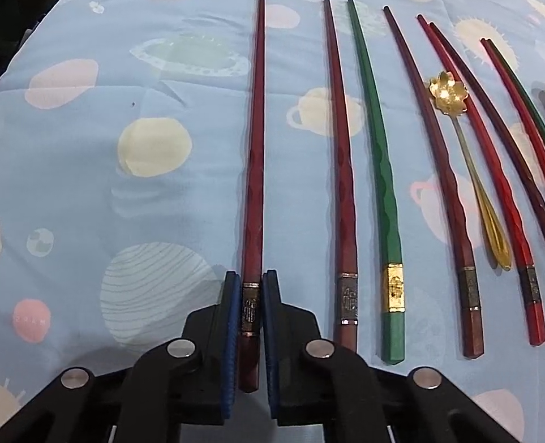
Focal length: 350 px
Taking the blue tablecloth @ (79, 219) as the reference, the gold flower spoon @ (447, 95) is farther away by 4 centimetres.
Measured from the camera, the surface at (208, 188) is 15 centimetres away.
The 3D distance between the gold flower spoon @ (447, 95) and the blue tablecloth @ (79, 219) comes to 21 centimetres.
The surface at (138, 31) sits 19 centimetres from the camera.
